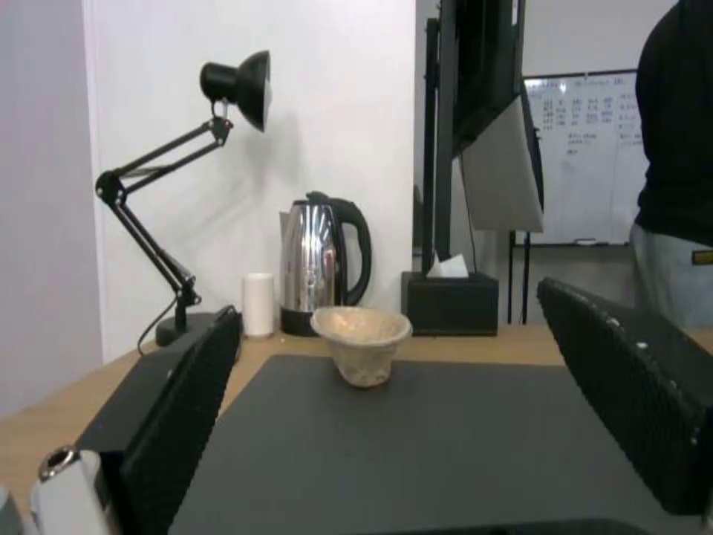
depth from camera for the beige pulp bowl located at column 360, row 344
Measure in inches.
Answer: 18.3
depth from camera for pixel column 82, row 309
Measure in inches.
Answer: 35.9
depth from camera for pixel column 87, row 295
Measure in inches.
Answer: 36.4
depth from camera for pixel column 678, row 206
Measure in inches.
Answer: 41.0
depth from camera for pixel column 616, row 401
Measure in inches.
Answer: 3.5
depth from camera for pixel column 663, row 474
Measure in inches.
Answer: 3.0
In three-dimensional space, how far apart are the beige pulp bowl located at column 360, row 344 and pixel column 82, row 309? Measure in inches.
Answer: 32.8
